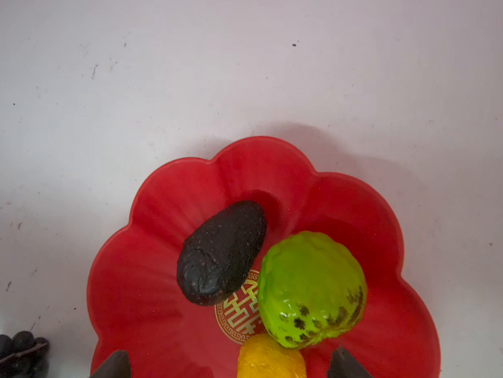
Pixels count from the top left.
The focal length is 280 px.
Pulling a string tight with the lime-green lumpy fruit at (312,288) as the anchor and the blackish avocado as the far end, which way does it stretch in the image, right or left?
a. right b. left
b

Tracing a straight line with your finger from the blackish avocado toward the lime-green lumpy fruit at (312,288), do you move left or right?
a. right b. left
a

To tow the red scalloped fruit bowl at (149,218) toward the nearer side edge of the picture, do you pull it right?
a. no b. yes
a

